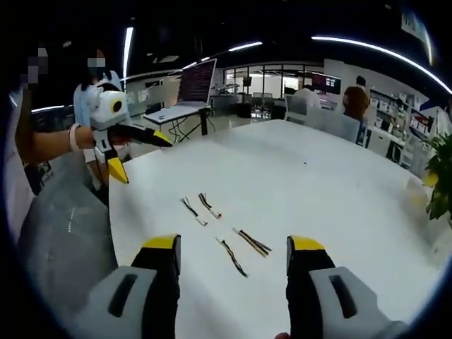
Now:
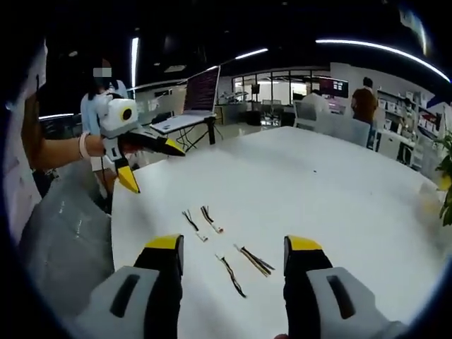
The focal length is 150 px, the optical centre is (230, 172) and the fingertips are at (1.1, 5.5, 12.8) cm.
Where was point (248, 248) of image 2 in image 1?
[245, 231]
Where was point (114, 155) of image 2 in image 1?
[103, 147]
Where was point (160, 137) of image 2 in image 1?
[149, 128]
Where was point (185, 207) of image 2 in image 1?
[182, 194]
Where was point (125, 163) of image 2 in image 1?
[114, 154]
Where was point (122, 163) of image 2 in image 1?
[112, 154]
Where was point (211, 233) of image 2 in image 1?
[210, 218]
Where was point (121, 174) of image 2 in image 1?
[111, 165]
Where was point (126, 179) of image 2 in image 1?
[116, 170]
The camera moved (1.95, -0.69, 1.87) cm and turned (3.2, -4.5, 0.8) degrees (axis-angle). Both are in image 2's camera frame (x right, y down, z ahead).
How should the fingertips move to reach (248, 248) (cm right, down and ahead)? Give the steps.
Match in image 1: (245, 231)
Lens distortion: small
With the camera's turn undone = (245, 231) rotated by (-3.2, 4.5, -0.8) degrees = (258, 241)
Shift in x = 258 - 248 = 10 px
Pixels from centre = 258 - 230 = 28 px
Depth = (focal length * move right - pixels from centre * move ahead) / shift = (150 * 1.95 - 28 * 1.87) / 10 = (292.5 - 52.36) / 10 = 240.14 / 10 = 24.0 cm
Right of the camera ~ 3.1 cm
Down from the camera ~ 13.4 cm
From the fingertips = (right, down, depth) - fingertips = (3.1, 13.4, 24.0) - (1.1, 5.5, 12.8) = (2.0, 7.9, 11.2) cm
Between the fingers? no
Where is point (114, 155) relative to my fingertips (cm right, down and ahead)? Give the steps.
Match in image 1: (103, 147)
Lens distortion: too large to triangulate
Estimated depth ~ 21.3 cm
Right of the camera ~ -21.5 cm
Down from the camera ~ -3.1 cm
From the fingertips = (right, down, depth) - fingertips = (-21.5, -3.1, 21.3) - (1.1, 5.5, 12.8) = (-22.6, -8.6, 8.5) cm
Between the fingers? no
